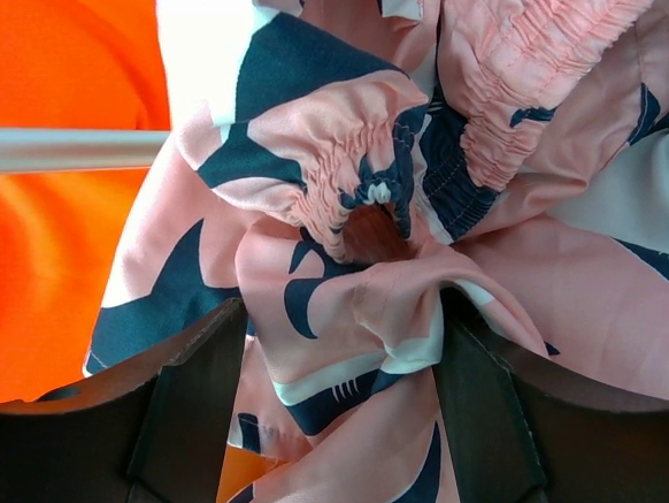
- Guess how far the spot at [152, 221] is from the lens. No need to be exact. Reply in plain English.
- From where the picture was taken, the spot at [152, 221] is about 154 mm away.
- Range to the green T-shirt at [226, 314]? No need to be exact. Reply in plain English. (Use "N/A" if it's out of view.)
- N/A
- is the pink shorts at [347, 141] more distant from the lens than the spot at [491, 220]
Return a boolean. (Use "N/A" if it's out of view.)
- false
